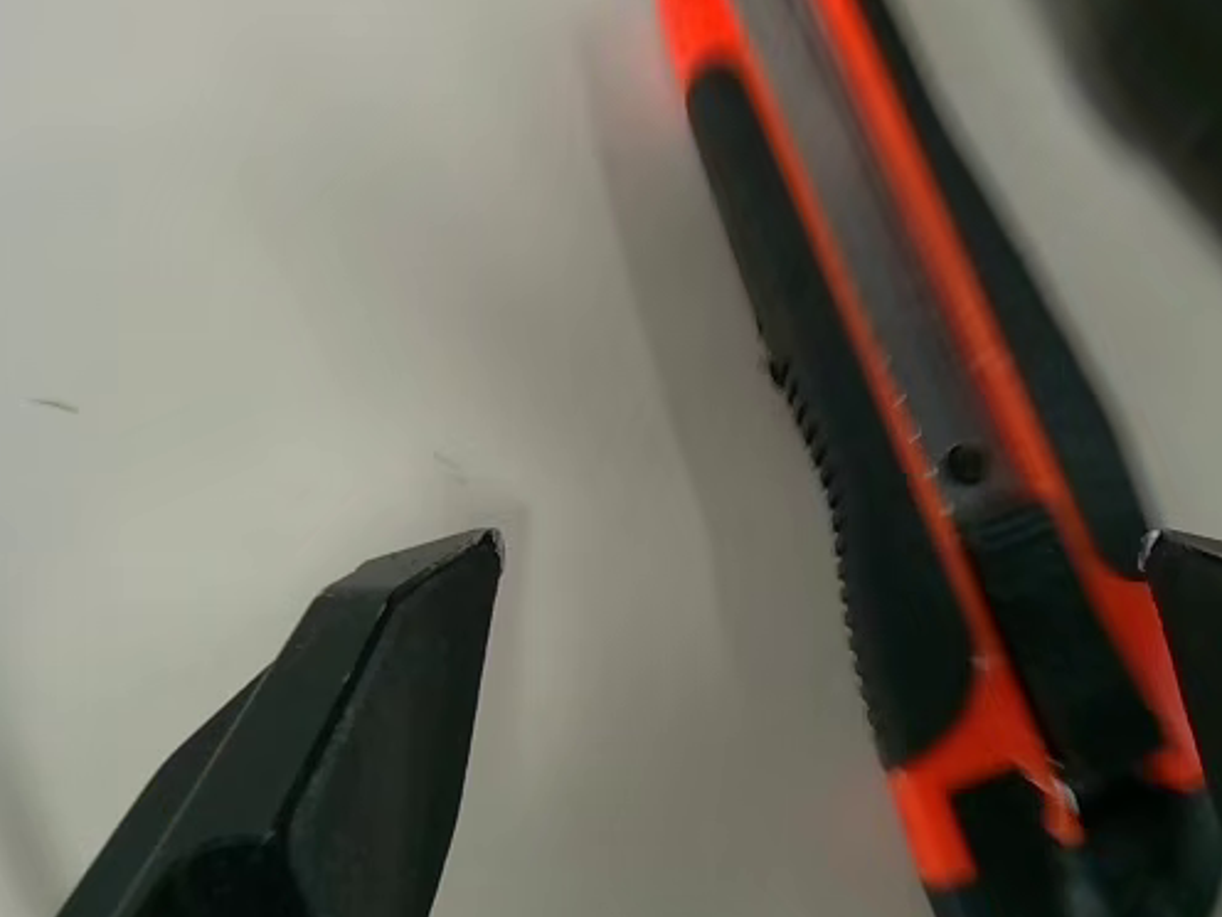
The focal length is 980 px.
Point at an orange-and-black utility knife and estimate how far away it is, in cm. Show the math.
Location: (986, 513)
Edge pixels: (829, 490), (1100, 408)
Size in pixels = sqrt((1100 - 829)^2 + (490 - 408)^2) = 283 px
Actual size: about 3.1 cm
Depth = focal length * actual size / size in pixels = 980 * 3.1 / 283 = 10.7 cm
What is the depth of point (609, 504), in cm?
11.2
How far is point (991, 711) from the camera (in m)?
0.100
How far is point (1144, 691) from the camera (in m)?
0.100
